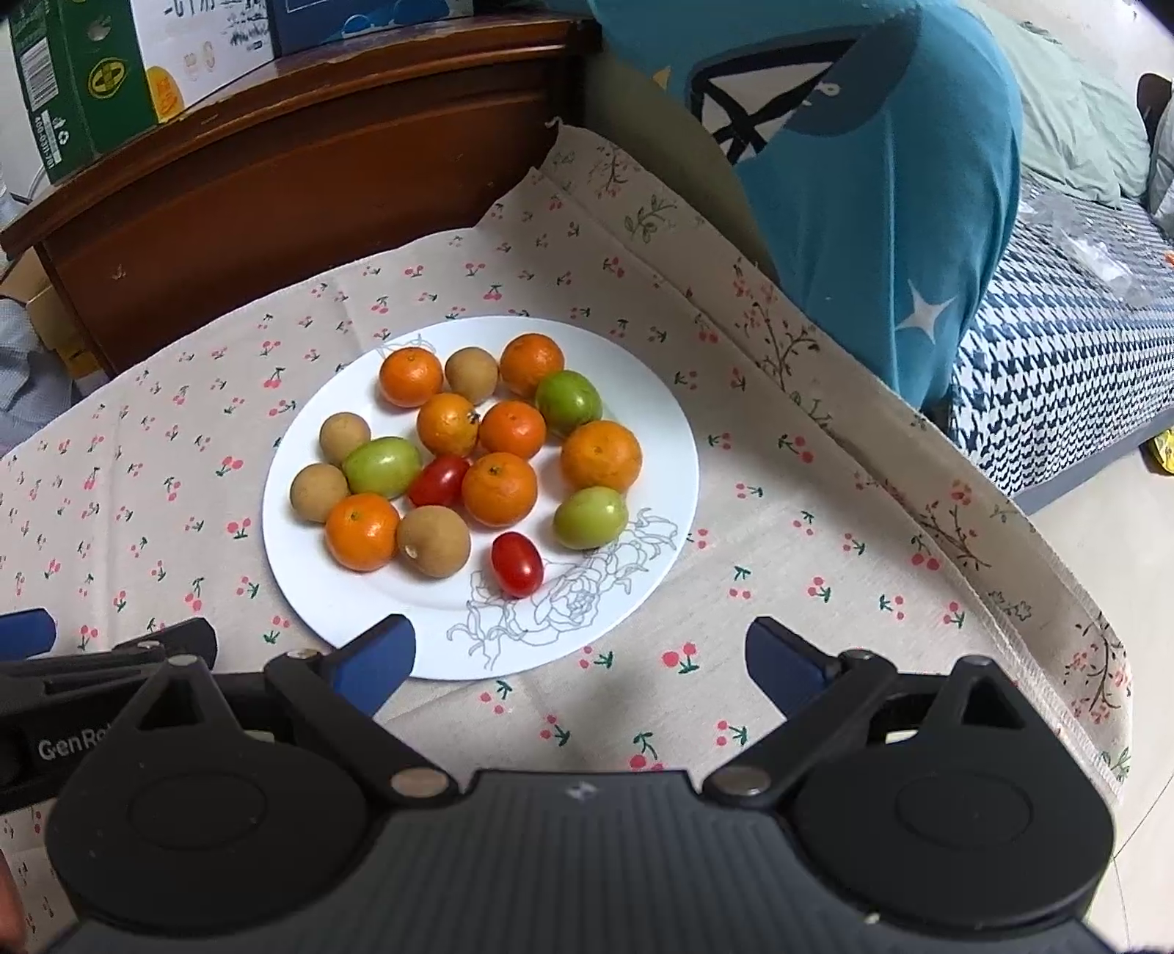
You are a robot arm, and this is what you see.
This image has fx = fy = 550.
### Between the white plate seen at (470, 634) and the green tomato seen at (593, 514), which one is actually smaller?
The green tomato.

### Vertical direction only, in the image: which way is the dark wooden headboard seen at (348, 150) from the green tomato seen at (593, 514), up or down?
Up.

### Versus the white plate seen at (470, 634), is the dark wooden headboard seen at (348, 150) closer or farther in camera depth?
Farther.

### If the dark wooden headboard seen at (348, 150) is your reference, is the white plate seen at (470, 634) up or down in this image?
Down.

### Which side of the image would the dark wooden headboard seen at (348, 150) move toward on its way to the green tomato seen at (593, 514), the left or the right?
Right.

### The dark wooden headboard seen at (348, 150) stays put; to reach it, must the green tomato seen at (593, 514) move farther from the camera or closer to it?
Farther.

